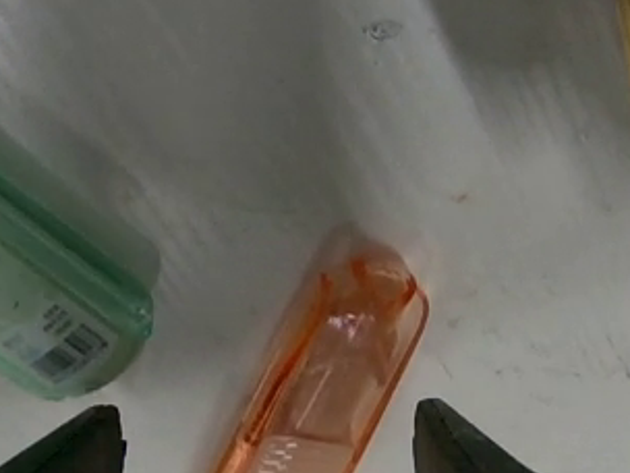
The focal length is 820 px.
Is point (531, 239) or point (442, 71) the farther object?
point (531, 239)

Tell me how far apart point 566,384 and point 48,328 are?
10.3 centimetres

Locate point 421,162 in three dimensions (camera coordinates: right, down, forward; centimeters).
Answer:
(1.7, -1.1, 13.2)

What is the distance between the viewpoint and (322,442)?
5.97 inches

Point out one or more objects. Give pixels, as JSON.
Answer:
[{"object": "clear orange case", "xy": [309, 411]}]

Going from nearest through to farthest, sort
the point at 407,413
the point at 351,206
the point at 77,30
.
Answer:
the point at 77,30 → the point at 351,206 → the point at 407,413

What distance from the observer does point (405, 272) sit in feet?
0.461

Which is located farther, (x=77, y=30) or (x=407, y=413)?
(x=407, y=413)

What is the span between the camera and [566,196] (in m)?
0.138

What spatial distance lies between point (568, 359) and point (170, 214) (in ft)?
0.277

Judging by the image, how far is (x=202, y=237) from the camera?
0.136m

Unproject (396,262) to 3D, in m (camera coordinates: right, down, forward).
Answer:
(0.014, 0.005, 0.141)

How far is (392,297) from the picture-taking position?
138 millimetres

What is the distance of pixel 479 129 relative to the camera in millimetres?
129

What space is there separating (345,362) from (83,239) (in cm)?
4.9

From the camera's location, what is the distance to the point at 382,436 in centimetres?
17.2

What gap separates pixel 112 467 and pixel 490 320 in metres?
0.074

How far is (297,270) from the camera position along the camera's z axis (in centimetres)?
14.2
